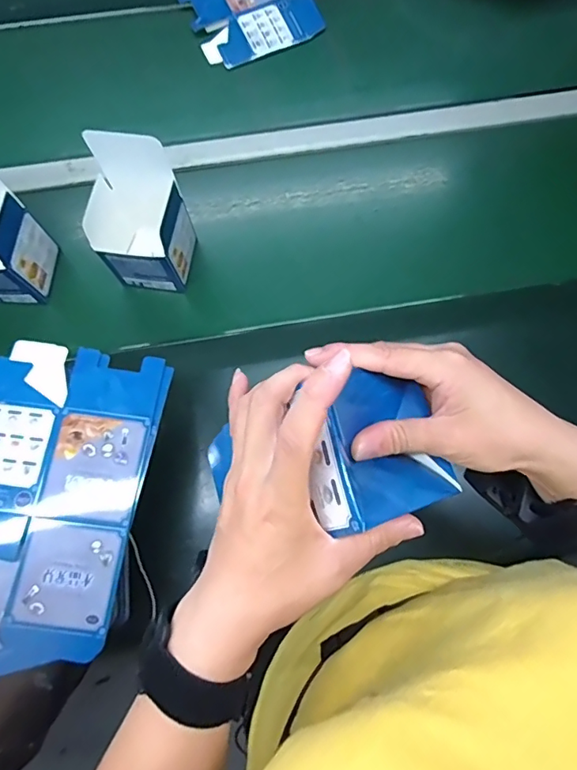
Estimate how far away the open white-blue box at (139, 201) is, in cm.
56.5
